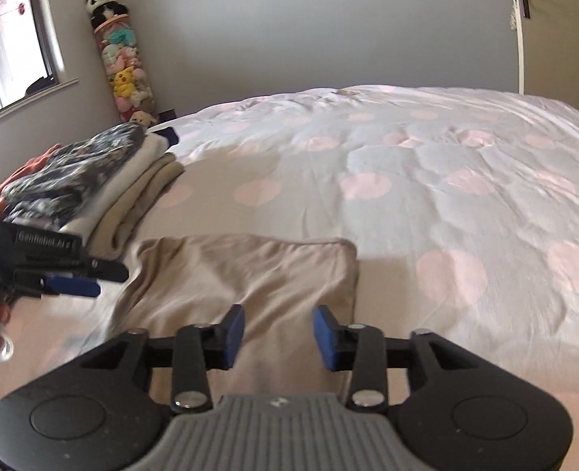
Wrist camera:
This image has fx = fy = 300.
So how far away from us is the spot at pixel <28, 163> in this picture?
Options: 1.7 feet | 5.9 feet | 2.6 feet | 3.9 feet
1.7 feet
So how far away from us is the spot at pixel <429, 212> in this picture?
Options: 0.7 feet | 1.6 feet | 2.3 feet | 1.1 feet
1.1 feet
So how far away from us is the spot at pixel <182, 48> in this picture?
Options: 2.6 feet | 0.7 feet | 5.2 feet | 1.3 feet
5.2 feet
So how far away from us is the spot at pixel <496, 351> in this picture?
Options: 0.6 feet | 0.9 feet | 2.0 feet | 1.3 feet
0.6 feet
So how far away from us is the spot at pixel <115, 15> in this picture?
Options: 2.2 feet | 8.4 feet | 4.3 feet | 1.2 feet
4.3 feet
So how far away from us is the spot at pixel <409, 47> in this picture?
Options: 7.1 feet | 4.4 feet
4.4 feet
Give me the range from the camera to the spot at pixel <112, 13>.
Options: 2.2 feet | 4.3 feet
4.3 feet
